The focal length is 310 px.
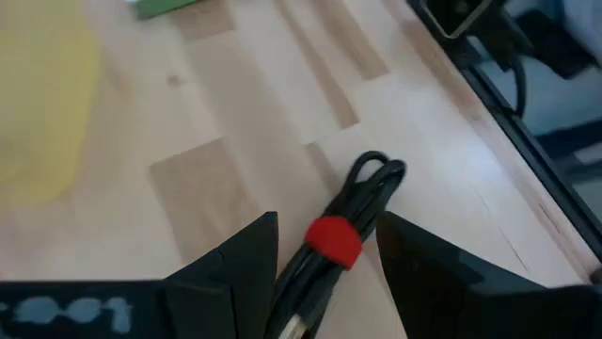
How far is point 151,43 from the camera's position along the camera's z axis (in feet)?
0.66

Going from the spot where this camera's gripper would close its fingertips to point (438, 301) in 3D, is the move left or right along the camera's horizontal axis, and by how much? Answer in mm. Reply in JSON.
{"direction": "right", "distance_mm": 20}

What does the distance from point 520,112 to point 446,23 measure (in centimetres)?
8.9

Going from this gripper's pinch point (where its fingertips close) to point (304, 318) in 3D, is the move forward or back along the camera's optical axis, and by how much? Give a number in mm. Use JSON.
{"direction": "forward", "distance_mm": 25}

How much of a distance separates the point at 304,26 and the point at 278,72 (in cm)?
4.7

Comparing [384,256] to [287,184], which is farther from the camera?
[287,184]

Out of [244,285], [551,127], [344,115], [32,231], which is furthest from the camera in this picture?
[551,127]

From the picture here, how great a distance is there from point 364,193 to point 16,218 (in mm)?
178

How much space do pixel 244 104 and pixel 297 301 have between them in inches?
4.83

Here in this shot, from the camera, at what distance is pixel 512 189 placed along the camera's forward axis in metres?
0.21

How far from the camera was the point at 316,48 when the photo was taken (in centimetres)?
22.0

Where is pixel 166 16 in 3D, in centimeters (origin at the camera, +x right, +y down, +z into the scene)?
(-9.4, -10.8, 20.9)

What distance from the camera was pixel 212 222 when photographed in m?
0.17

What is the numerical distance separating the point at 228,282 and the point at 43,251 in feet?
0.48

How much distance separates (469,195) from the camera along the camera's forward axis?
20.0 cm

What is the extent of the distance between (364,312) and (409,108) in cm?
13.8

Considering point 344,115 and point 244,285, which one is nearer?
point 244,285

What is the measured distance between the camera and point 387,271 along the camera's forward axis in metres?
0.10

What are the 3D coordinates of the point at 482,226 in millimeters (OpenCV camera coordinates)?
(115, 35, 194)

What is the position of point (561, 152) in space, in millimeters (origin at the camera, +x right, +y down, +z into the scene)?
(193, -15, 225)

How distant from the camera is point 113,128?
0.579 ft

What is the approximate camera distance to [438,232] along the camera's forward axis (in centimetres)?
18.7

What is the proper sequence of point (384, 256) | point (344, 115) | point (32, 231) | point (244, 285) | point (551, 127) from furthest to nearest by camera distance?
point (551, 127)
point (344, 115)
point (32, 231)
point (384, 256)
point (244, 285)

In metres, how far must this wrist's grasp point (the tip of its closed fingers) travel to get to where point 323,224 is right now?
0.04

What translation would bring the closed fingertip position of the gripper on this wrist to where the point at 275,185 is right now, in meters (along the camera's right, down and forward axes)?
(-0.027, -0.011, 0.071)

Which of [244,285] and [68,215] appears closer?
[244,285]

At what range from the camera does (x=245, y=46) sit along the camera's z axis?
211 mm
